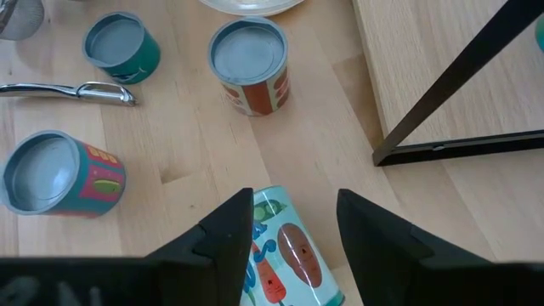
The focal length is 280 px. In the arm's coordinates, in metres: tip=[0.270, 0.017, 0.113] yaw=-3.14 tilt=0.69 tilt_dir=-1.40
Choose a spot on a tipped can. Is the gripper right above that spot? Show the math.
Tipped can: pixel (289, 254)
Where the gripper would land: (304, 219)
Error right in the image ≈ -0.009 m
Error up in the image ≈ -0.022 m
Image right, in the arm's axes = (cos(yaw), sin(yaw)) = (cos(-3.14), sin(-3.14)) = (-1.000, -0.002)
Image up, in the arm's axes = (-sin(yaw), cos(yaw)) = (0.002, -1.000)
Move = error right × image right + error up × image up = -0.009 × (-1.000, -0.002) + (-0.022) × (0.002, -1.000) = (0.009, 0.022) m
Goal = tip + move = (0.270, 0.017) + (0.009, 0.022) = (0.279, 0.039) m
Distance to move = √(0.009² + 0.022²) = 0.024 m
Lined up (within 0.02 m)? 0.024 ≥ 0.02, so no
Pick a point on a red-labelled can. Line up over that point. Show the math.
Red-labelled can: pixel (249, 63)
Where the gripper would land: (304, 219)
Error right in the image ≈ -0.038 m
Error up in the image ≈ 0.118 m
Image right, in the arm's axes = (cos(yaw), sin(yaw)) = (cos(-3.14), sin(-3.14)) = (-1.000, -0.002)
Image up, in the arm's axes = (-sin(yaw), cos(yaw)) = (0.002, -1.000)
Move = error right × image right + error up × image up = -0.038 × (-1.000, -0.002) + 0.118 × (0.002, -1.000) = (0.038, -0.118) m
Goal = tip + move = (0.270, 0.017) + (0.038, -0.118) = (0.308, -0.101) m
Distance to move = √(0.038² + (-0.118)²) = 0.124 m
Already lined up (within 0.02 m)? 0.124 ≥ 0.02, so no
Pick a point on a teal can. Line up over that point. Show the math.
Teal can: pixel (121, 45)
Where the gripper would land: (304, 219)
Error right in the image ≈ -0.172 m
Error up in the image ≈ 0.166 m
Image right, in the arm's axes = (cos(yaw), sin(yaw)) = (cos(-3.14), sin(-3.14)) = (-1.000, -0.002)
Image up, in the arm's axes = (-sin(yaw), cos(yaw)) = (0.002, -1.000)
Move = error right × image right + error up × image up = -0.172 × (-1.000, -0.002) + 0.166 × (0.002, -1.000) = (0.172, -0.166) m
Goal = tip + move = (0.270, 0.017) + (0.172, -0.166) = (0.442, -0.149) m
Distance to move = √(0.172² + (-0.166)²) = 0.239 m
Already lined up (within 0.02 m)? 0.239 ≥ 0.02, so no
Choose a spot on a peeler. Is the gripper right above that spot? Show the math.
Peeler: pixel (72, 90)
Where the gripper would land: (304, 219)
Error right in the image ≈ -0.227 m
Error up in the image ≈ 0.127 m
Image right, in the arm's axes = (cos(yaw), sin(yaw)) = (cos(-3.14), sin(-3.14)) = (-1.000, -0.002)
Image up, in the arm's axes = (-sin(yaw), cos(yaw)) = (0.002, -1.000)
Move = error right × image right + error up × image up = -0.227 × (-1.000, -0.002) + 0.127 × (0.002, -1.000) = (0.227, -0.127) m
Goal = tip + move = (0.270, 0.017) + (0.227, -0.127) = (0.497, -0.110) m
Distance to move = √(0.227² + (-0.127)²) = 0.260 m
Lined up (within 0.02 m)? 0.260 ≥ 0.02, so no
